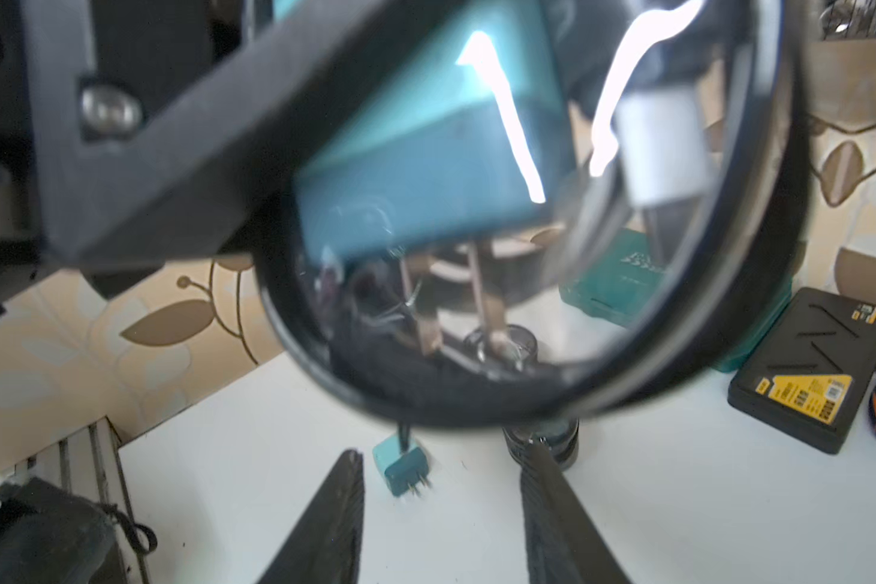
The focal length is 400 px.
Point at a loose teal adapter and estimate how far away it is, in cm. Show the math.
Position in the image: (403, 466)
Edge pixels: (381, 474), (423, 451)
Size in the image = √((423 − 381)² + (474 − 451)²) = 48 px
Real size ≈ 4.5 cm
Distance from the camera = focal length × real size ÷ size in the image = 400 × 4.5 ÷ 48 = 37.5 cm
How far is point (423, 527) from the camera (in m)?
0.362
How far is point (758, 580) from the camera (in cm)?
29.3
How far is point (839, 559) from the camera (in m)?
0.297
